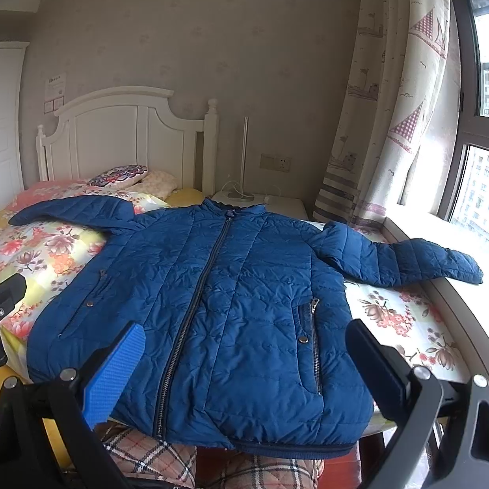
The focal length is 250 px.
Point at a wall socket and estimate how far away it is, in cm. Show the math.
Location: (276, 163)
Opposite edges: (260, 161), (290, 165)
Size in the image = √((290 - 260)² + (165 - 161)²) = 30 px
Physical size ≈ 17.1 cm
Distance from the camera = focal length × physical size / size in the image = 250 × 17.1 / 30 = 142.5 cm
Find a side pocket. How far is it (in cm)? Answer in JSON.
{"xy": [308, 355], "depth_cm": 29.7}
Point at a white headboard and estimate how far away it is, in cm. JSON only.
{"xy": [120, 125], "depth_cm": 123.5}
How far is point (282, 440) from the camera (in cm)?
21.5
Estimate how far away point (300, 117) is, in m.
1.169
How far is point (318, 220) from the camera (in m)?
1.158
